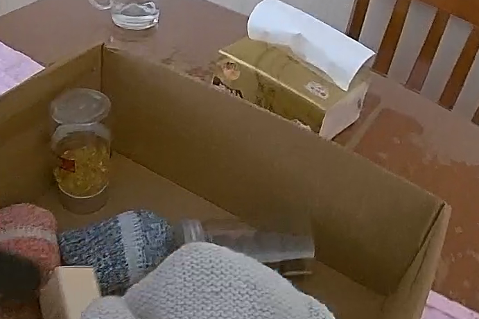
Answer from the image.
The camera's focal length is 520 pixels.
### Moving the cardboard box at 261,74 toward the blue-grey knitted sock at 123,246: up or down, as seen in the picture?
down

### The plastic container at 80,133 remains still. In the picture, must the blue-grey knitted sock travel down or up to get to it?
up

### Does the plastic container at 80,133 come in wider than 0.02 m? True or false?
true

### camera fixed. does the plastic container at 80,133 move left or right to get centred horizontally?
right

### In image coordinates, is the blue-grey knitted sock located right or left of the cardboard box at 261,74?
left

